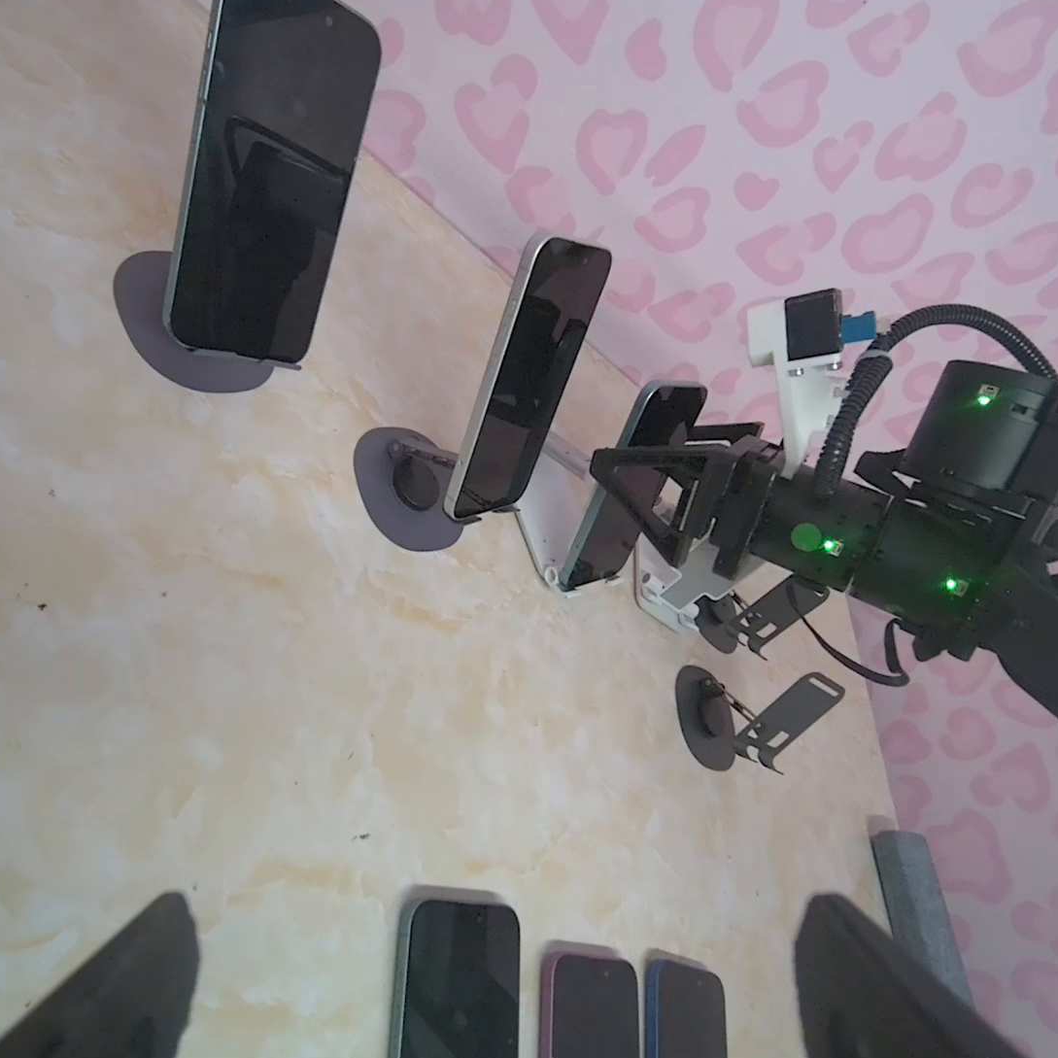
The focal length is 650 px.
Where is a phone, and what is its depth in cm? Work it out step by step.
Position in the image: (295, 55)
Opposite edges: (192, 154), (350, 181)
Size in the image = √((350 - 192)² + (181 - 154)²) = 160 px
Physical size ≈ 6.8 cm
Distance = focal length × physical size / size in the image = 650 × 6.8 / 160 = 27.6 cm
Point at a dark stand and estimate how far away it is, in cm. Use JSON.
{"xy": [703, 702], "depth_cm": 55.2}
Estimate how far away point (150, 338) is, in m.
0.34
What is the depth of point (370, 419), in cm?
42.3
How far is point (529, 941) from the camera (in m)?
0.36
